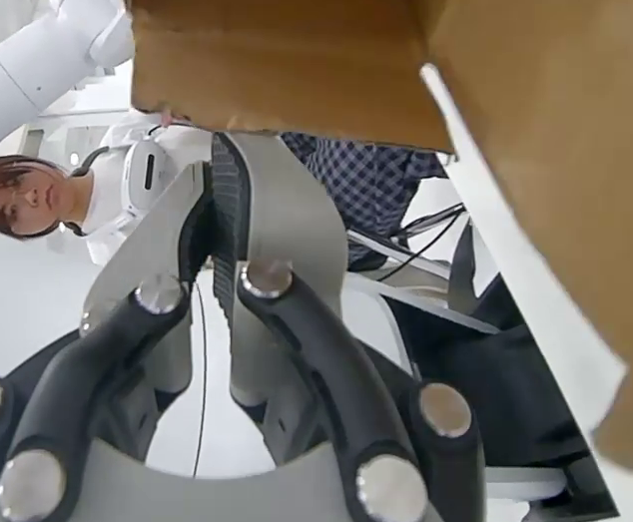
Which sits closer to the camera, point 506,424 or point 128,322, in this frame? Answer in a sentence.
Looking at point 506,424 and point 128,322, the camera sits closer to point 128,322.
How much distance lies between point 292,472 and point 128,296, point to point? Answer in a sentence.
The real-world distance between point 292,472 and point 128,296 is approximately 3.9 cm.
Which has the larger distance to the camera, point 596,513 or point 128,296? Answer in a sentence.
Between point 596,513 and point 128,296, the greater distance from the camera belongs to point 596,513.
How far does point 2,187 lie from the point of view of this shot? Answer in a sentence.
The depth of point 2,187 is 74.7 cm.
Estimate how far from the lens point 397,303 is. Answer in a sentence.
Looking through the camera, point 397,303 is about 66.0 cm away.
